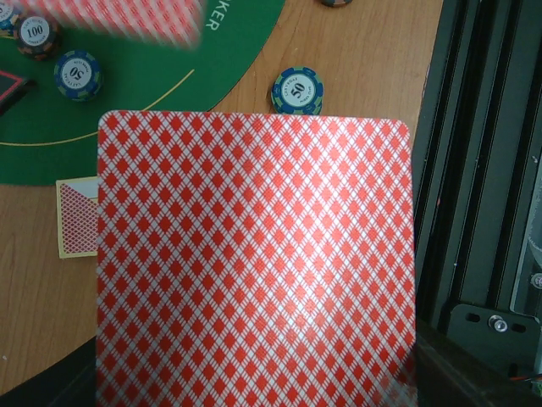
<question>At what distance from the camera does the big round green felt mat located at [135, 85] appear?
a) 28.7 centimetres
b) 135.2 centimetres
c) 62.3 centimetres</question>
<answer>a</answer>
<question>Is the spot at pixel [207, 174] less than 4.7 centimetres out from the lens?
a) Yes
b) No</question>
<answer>b</answer>
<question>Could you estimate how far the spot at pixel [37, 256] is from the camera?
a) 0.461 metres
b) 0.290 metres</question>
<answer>b</answer>
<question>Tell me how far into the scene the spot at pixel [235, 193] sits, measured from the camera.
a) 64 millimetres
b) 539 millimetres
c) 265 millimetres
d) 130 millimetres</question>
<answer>a</answer>
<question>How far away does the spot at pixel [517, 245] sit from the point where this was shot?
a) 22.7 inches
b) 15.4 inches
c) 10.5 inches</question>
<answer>c</answer>
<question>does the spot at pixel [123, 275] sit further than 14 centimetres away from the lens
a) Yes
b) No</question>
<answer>b</answer>
